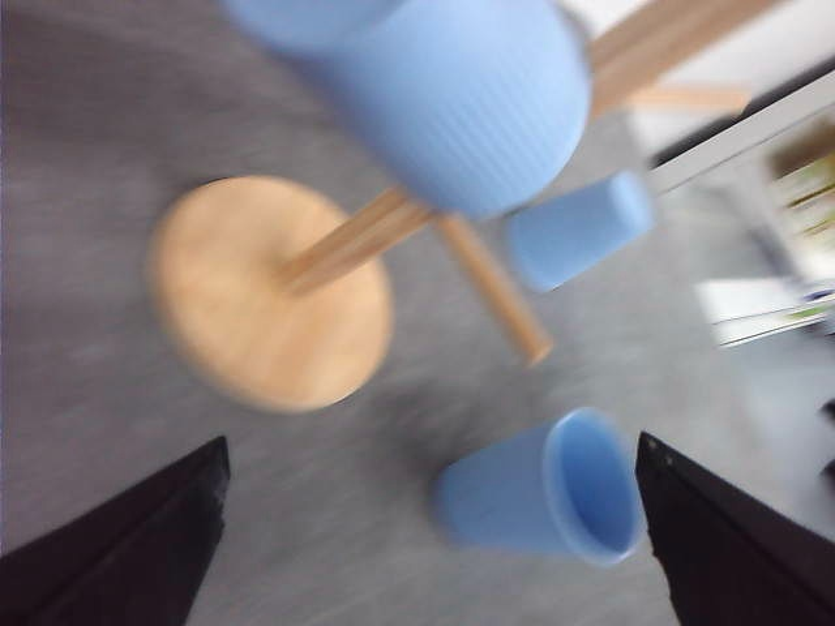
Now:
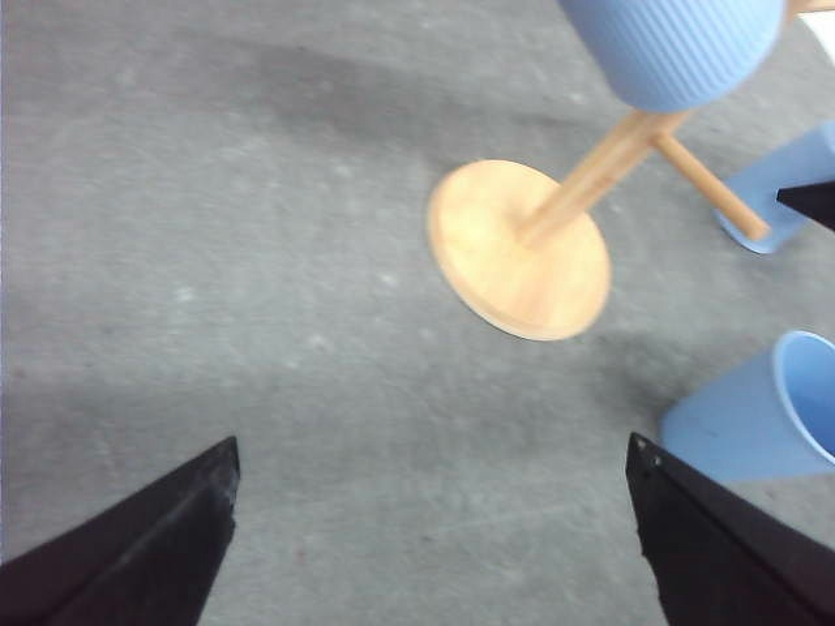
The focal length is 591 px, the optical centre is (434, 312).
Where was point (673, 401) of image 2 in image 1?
[449, 460]
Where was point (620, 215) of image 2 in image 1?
[402, 241]
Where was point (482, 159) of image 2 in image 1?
[234, 174]
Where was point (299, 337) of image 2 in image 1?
out of view
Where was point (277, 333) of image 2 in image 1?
out of view
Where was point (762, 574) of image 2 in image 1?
on the gripper
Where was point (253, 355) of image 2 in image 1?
out of view
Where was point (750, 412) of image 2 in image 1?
[522, 498]
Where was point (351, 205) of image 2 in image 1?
[30, 243]
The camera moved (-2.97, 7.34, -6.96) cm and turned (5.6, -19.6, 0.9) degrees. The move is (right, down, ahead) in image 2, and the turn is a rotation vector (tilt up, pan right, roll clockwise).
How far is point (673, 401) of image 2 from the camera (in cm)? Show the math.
Same point in image 1: (449, 460)
Lens distortion: small
Corrected for the turn = (449, 460) rotated by (-5.6, 19.6, -0.9) degrees = (669, 535)
Parallax in y = 535 - 401 = 134 px
Pixels from centre = 535 - 312 = 223 px
Depth = (focal length × move down - pixels from centre × move ahead) / parallax = (591 × 7.34 - 223 × (-6.96)) / 134 = (4337.94 - (-1552.08)) / 134 = 5890.02 / 134 = 44.0 cm
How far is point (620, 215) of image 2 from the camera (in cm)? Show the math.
Same point in image 1: (402, 241)
Lens distortion: small
Corrected for the turn = (402, 241) rotated by (-5.6, 19.6, -0.9) degrees = (608, 297)
Parallax in y = 297 - 215 = 82 px
Pixels from centre = 297 - 312 = -15 px
Depth = (focal length × move down - pixels from centre × move ahead) / parallax = (591 × 7.34 - (-15) × (-6.96)) / 82 = (4337.94 - 104.4) / 82 = 4233.54 / 82 = 51.6 cm
